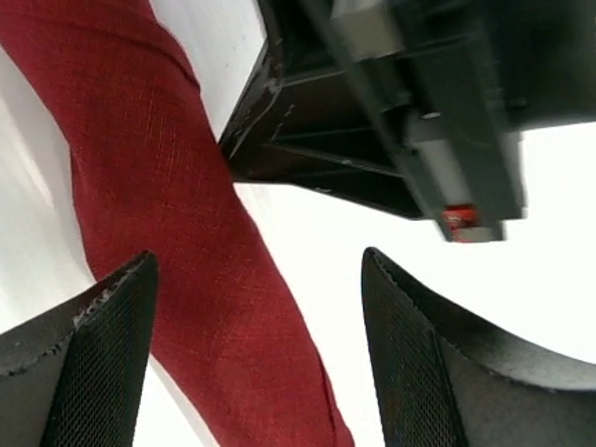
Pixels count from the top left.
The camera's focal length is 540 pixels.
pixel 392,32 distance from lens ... 80 mm
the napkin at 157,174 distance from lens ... 158 mm
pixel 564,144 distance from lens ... 351 mm
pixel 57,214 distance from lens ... 176 mm
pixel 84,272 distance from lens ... 183 mm
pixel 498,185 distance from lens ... 116 mm
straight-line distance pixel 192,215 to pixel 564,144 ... 278 mm
